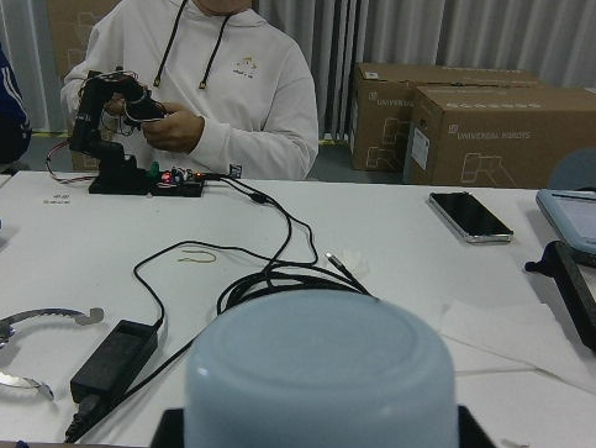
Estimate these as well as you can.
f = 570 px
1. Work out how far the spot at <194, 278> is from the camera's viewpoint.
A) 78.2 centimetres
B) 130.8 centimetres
A) 78.2 centimetres
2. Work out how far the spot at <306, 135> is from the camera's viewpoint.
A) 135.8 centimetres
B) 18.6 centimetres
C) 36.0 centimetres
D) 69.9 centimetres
A) 135.8 centimetres
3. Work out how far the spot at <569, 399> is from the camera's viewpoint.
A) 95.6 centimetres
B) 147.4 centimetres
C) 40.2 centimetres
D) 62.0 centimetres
D) 62.0 centimetres
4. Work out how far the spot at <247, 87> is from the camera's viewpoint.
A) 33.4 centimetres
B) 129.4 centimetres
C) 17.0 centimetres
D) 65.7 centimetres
B) 129.4 centimetres
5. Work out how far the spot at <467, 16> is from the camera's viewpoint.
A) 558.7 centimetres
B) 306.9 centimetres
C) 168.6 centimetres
B) 306.9 centimetres
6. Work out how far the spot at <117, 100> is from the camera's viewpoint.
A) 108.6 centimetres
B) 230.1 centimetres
A) 108.6 centimetres
